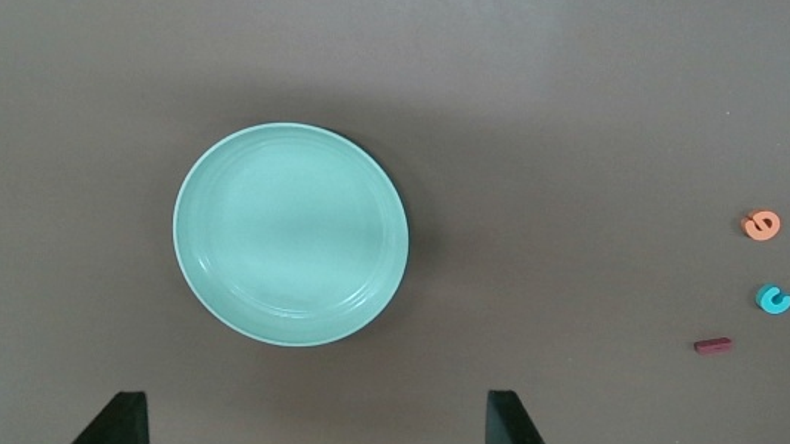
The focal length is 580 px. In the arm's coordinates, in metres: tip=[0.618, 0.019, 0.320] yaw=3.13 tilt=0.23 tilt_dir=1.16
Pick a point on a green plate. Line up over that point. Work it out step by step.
Green plate: at (293, 240)
Going straight down, the gripper lands at: (376, 146)
Offset right in the picture ≈ -0.072 m
Offset up in the picture ≈ -0.080 m
Picture right, in the arm's axes = (cos(yaw), sin(yaw)) = (cos(3.13), sin(3.13)) = (-1.000, 0.012)
Picture up, in the arm's axes = (-sin(yaw), cos(yaw)) = (-0.012, -1.000)
Move = offset right * picture right + offset up * picture up = -0.072 * (-1.000, 0.012) + (-0.080) * (-0.012, -1.000) = (0.073, 0.079) m
New position = tip + move = (0.618, 0.019) + (0.073, 0.079) = (0.691, 0.098) m
Distance to move = sqrt(0.073^2 + 0.079^2) = 0.108 m
Lined up to begin with (within 0.02 m)? 0.108 >= 0.02, so no
